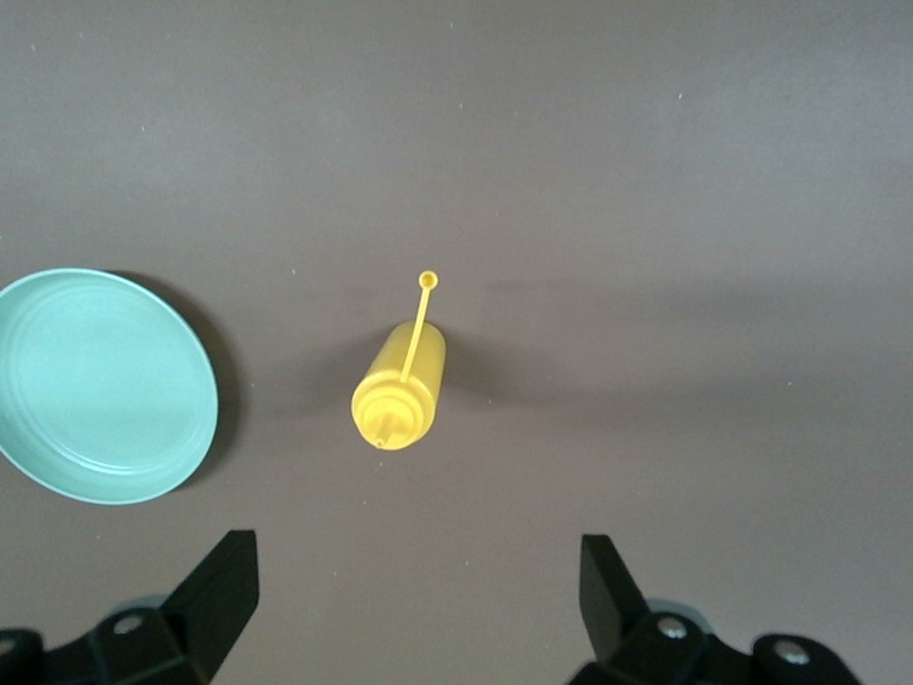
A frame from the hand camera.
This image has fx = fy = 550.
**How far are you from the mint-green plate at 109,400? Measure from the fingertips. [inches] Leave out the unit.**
16.1

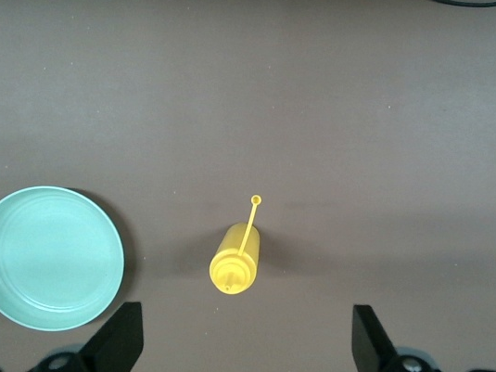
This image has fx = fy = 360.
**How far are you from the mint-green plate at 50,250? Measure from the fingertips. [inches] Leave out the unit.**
17.6

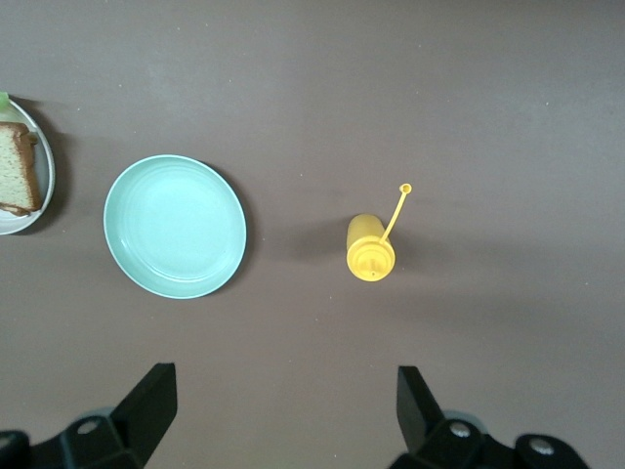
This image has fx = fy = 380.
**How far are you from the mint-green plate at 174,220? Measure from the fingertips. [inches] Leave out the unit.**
16.3

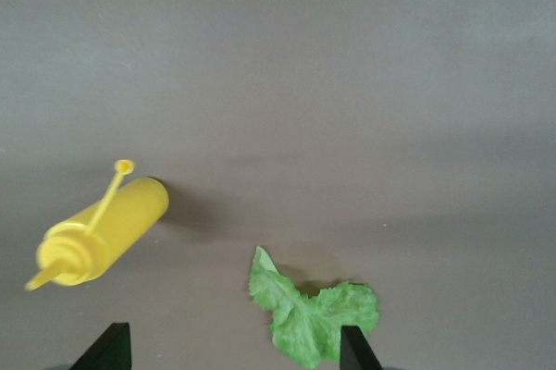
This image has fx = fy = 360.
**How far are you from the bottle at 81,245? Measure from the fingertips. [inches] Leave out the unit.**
5.4

